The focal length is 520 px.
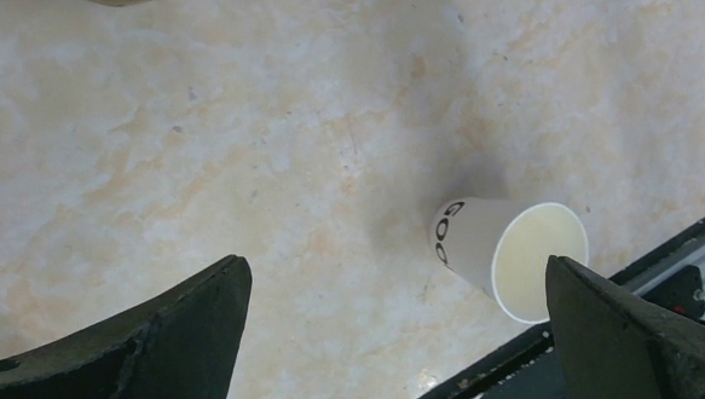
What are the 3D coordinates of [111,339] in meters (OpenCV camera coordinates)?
(-0.039, 0.023, 0.089)

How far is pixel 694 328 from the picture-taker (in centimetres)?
8.6

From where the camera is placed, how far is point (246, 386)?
0.41 metres

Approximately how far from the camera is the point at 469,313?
47.8 centimetres

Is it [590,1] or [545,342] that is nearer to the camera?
[590,1]

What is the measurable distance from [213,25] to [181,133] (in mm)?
76

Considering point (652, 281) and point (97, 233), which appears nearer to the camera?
point (97, 233)

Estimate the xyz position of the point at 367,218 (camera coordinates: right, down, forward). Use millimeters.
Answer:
(12, 15, 424)

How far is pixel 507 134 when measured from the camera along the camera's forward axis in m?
0.46

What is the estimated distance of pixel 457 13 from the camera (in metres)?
0.43

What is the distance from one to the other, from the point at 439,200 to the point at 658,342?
36.9cm

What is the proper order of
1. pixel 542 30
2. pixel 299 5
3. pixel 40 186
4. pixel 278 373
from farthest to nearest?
pixel 542 30 > pixel 278 373 > pixel 299 5 > pixel 40 186

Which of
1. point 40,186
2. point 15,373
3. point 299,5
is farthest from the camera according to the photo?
point 299,5

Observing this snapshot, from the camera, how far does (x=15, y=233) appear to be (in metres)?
0.34

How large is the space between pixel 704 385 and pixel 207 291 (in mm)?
94

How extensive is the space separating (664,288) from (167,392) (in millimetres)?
611

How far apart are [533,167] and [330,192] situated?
0.662 ft

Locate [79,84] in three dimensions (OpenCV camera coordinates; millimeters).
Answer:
(-170, -72, 338)

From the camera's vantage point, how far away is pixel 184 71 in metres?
0.36

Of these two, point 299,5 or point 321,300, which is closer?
point 299,5

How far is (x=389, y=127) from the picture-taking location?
0.42 meters

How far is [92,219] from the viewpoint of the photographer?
0.35 m

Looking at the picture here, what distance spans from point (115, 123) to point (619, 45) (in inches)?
17.96
